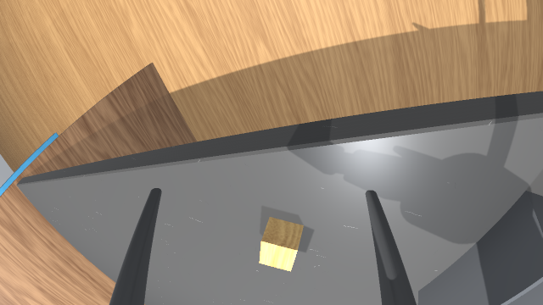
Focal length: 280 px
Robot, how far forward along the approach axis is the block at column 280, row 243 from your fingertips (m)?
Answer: 0.018 m
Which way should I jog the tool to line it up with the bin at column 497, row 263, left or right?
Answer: right
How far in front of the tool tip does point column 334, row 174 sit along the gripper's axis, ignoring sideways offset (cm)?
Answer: 4.1 cm
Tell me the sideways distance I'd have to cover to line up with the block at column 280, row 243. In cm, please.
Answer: right 1.1 cm
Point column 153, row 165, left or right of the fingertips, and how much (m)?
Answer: left 0.103 m
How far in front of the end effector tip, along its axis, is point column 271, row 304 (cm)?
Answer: 1.0 cm
